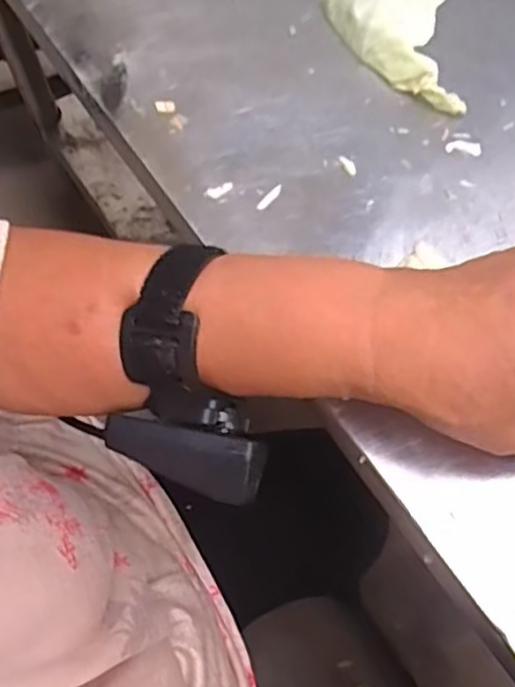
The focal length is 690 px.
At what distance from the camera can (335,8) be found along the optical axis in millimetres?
437

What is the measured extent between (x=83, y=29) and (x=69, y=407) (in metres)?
0.247

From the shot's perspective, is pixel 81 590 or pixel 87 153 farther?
pixel 87 153

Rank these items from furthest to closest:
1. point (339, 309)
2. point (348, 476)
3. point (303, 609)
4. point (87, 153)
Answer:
1. point (87, 153)
2. point (303, 609)
3. point (348, 476)
4. point (339, 309)

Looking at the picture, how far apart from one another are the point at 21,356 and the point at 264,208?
15.4cm

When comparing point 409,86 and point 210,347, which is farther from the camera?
point 409,86

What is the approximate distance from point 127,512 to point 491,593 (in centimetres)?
28.0

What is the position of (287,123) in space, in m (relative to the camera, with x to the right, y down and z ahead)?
(0.017, -0.123, 0.404)

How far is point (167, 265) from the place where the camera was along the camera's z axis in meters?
0.292

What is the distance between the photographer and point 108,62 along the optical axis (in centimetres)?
42.5

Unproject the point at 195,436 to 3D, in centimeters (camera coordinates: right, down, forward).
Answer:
(-2.7, 4.0, 29.6)

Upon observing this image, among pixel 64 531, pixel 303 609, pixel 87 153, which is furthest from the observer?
pixel 87 153

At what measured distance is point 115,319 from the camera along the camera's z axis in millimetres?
287

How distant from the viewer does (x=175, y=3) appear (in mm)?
447

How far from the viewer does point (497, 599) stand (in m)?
0.286

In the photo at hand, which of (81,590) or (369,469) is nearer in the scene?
(81,590)

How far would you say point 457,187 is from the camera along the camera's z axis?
1.267 ft

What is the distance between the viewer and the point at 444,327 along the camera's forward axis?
0.262 metres

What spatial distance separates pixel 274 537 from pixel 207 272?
18.15 inches

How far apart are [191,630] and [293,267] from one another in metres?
0.244

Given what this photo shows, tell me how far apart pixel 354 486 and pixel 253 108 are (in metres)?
0.387

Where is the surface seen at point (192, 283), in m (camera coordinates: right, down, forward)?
(-0.026, -0.024, 0.282)

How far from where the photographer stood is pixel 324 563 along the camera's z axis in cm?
69.7
